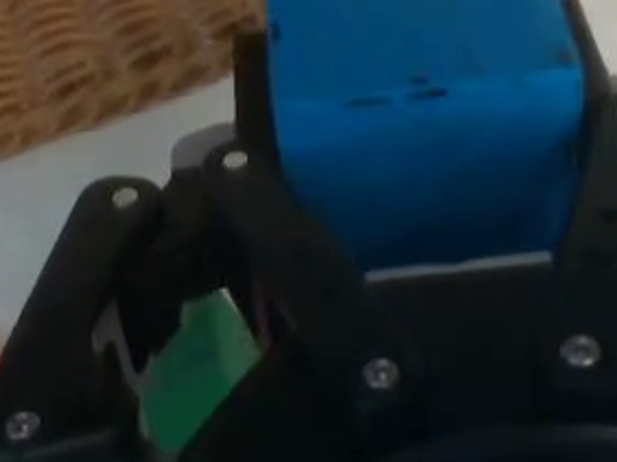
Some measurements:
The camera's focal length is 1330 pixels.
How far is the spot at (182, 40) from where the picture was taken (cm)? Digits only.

37

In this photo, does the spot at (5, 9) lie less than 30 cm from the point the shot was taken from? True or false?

false

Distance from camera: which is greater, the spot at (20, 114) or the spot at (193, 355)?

spot at (193, 355)

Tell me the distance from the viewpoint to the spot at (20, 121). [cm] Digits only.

38

